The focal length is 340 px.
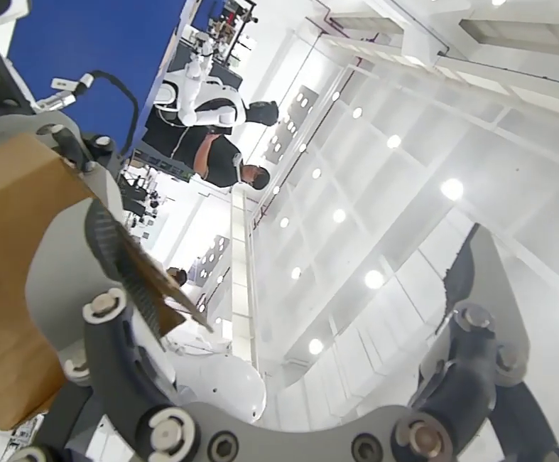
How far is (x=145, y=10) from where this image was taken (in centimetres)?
88.5

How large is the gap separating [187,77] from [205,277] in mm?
6956

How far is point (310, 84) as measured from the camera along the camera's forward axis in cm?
814.1

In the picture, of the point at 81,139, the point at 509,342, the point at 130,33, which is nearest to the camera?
the point at 509,342

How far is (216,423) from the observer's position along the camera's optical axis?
0.064 meters

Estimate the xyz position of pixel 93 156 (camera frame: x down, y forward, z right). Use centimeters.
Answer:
(-4.5, 20.5, -11.3)

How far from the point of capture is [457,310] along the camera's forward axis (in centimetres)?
8.6

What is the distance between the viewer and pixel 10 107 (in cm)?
22.5

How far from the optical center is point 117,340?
0.250 ft

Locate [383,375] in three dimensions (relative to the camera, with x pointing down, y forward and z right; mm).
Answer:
(2166, 5104, 1564)

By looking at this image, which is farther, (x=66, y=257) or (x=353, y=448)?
(x=66, y=257)

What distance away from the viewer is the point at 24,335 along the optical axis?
0.127 metres

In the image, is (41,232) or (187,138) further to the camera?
(187,138)

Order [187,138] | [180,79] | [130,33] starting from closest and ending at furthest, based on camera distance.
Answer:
[130,33]
[180,79]
[187,138]

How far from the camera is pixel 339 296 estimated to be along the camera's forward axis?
6.280 m

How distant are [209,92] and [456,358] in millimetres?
2461

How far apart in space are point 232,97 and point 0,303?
2423mm

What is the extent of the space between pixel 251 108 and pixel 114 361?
2555 mm

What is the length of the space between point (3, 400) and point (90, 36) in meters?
1.065

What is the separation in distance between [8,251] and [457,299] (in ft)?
0.476

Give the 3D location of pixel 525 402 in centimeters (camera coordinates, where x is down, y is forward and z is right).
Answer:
(3.9, 7.3, 5.5)

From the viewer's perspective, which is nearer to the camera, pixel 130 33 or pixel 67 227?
pixel 67 227

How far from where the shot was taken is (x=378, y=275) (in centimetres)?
606.1
